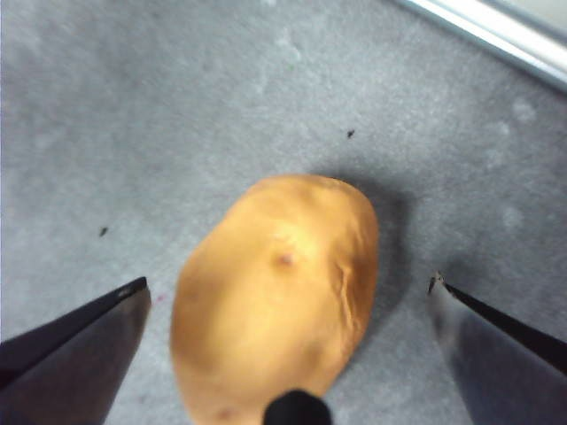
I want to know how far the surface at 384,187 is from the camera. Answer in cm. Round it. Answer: roughly 17 cm
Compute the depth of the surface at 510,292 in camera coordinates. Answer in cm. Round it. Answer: roughly 15 cm
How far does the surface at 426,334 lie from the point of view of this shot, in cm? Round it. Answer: roughly 16 cm
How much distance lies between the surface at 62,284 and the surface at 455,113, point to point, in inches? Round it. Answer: roughly 8 in
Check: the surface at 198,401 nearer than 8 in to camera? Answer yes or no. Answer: yes
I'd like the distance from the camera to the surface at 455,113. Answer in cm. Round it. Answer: roughly 17 cm
